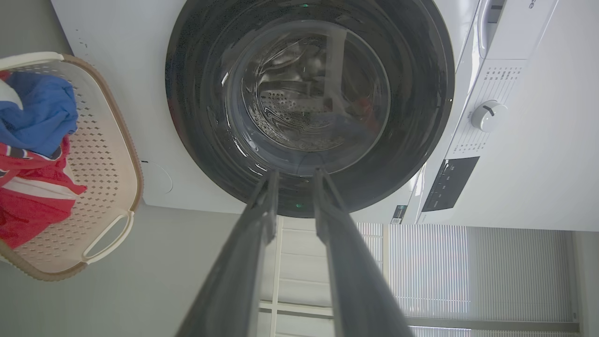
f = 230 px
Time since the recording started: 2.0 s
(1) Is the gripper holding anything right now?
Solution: No, the gripper's fingers are open with nothing held between them.
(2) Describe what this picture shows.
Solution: A sideways view of a white front-loading washing machine with a round dark-rimmed door, a basket of clothes next to it, and two gripper fingers in front.
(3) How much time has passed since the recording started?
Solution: 2.0 seconds have passed since the recording started.
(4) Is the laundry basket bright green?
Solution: No, it's beige.
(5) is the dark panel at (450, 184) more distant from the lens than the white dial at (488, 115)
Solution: yes
